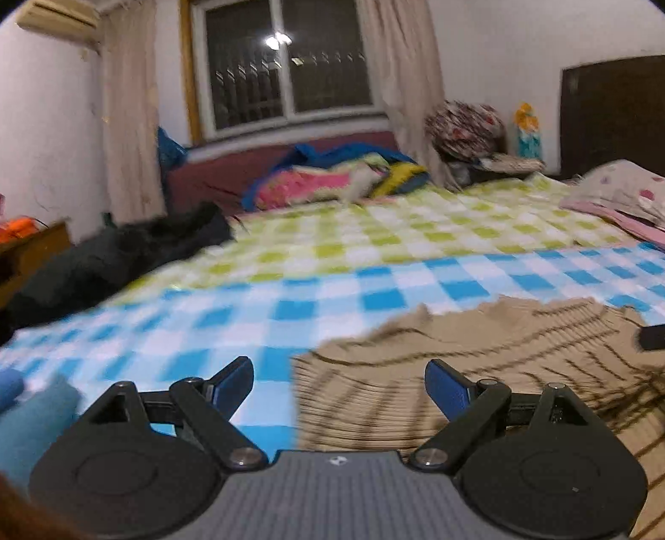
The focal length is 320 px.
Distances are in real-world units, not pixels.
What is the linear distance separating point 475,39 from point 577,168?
133.6 cm

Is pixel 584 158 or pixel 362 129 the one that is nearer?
pixel 584 158

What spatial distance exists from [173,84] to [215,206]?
1778 mm

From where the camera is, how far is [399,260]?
0.515m

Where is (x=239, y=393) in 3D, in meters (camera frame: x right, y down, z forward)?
(-0.038, 0.050, 0.118)

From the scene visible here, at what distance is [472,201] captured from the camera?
90.6cm

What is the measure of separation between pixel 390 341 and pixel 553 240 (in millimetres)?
498

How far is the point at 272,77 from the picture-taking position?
2050mm

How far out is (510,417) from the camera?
0.082 metres

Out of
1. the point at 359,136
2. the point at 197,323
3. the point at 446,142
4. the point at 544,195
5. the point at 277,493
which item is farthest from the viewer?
the point at 359,136

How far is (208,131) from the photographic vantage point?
2135mm

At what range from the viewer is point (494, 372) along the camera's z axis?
225mm

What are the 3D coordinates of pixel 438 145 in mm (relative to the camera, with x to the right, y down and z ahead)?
(660, -794, 1823)

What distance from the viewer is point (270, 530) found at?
38 mm

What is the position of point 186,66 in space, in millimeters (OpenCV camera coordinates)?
(-1090, -1545, 1828)

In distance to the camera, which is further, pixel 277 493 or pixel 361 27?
pixel 361 27

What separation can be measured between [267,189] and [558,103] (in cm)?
165.5

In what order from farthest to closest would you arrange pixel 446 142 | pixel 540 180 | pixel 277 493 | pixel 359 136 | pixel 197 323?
pixel 359 136 > pixel 446 142 > pixel 540 180 > pixel 197 323 > pixel 277 493

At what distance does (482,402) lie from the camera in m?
0.079

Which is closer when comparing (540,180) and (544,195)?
(544,195)

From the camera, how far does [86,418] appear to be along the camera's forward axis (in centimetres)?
6.2

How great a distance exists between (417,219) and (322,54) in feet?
6.427

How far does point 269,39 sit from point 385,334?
8.313 ft
